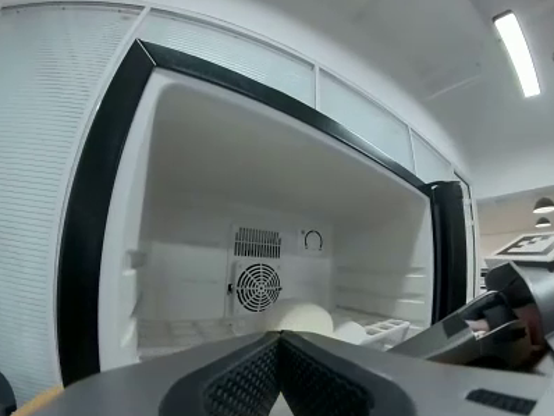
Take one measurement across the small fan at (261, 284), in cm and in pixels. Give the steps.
Physical size ≈ 7.7 cm
Edges: (239, 301), (277, 272)
Size in pixels = √((277 − 239)² + (301 − 272)²) = 48 px
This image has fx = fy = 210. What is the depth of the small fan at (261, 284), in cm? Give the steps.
Depth = focal length × physical size / size in pixels = 210 × 7.7 / 48 = 33.7 cm
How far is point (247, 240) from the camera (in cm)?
33.3
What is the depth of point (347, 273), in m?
0.389
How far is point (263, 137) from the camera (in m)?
0.154
